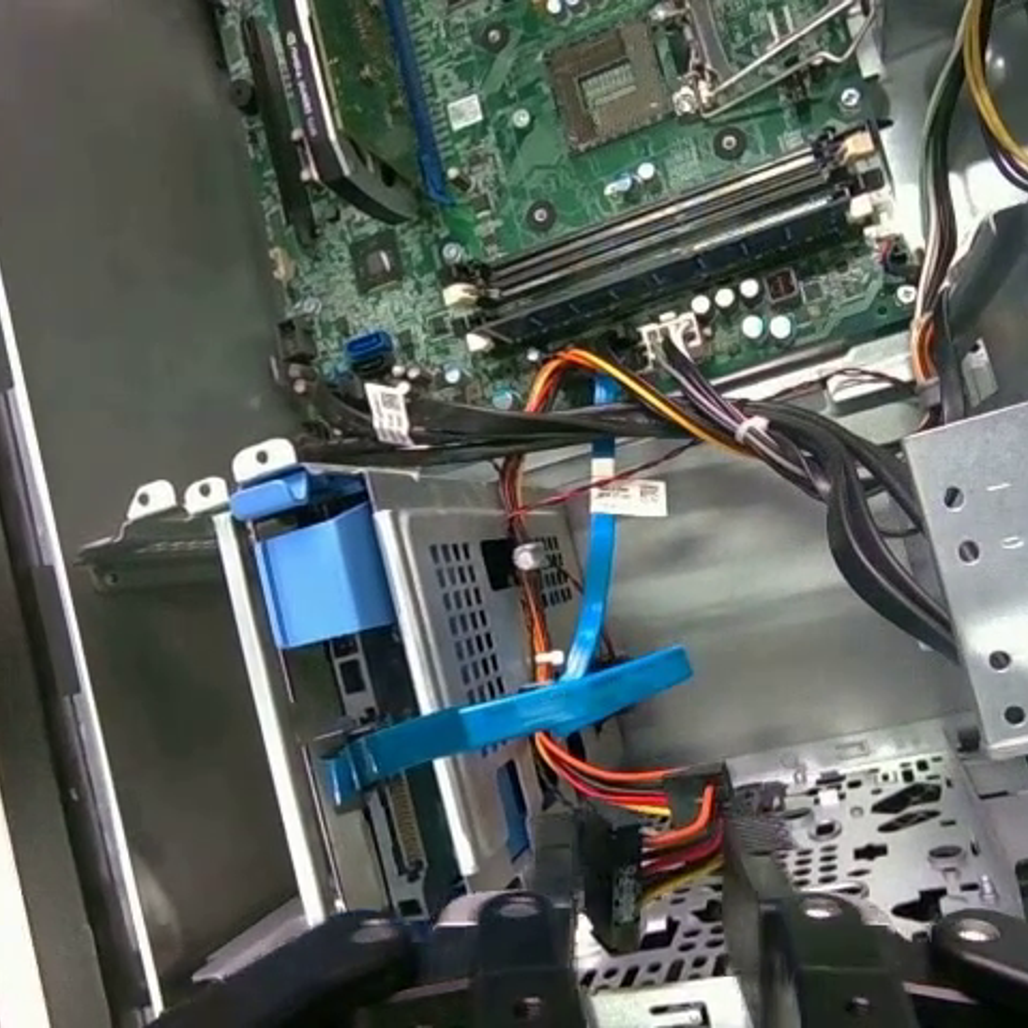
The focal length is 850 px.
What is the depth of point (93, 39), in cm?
29.0
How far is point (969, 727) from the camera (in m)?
0.302
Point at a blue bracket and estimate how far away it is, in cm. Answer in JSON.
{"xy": [557, 707], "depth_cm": 15.9}
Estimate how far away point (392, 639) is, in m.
0.205
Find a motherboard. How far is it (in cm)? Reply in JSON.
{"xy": [502, 183], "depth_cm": 33.5}
